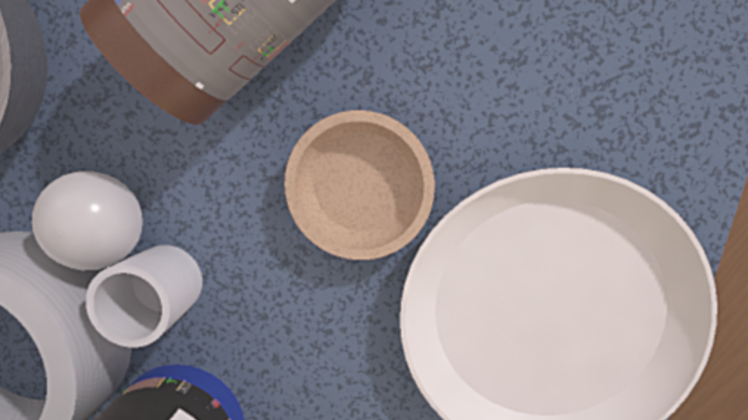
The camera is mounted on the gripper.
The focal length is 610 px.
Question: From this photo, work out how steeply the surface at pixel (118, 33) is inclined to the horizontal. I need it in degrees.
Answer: about 9 deg

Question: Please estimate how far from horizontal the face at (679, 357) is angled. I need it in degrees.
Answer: about 42 deg

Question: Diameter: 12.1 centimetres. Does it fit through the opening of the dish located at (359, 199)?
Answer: no

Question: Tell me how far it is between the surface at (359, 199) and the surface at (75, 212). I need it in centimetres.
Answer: about 11.6 centimetres

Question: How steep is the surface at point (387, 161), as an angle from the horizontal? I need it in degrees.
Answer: about 0 deg

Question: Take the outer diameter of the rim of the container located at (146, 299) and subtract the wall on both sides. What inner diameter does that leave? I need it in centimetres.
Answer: about 2.9 centimetres

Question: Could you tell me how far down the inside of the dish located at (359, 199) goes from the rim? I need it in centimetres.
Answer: about 1.3 centimetres

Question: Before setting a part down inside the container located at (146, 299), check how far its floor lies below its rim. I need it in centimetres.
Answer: about 3.2 centimetres

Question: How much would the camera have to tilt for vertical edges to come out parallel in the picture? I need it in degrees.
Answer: about 78 deg

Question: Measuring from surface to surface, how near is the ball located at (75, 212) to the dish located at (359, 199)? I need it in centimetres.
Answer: about 6.5 centimetres

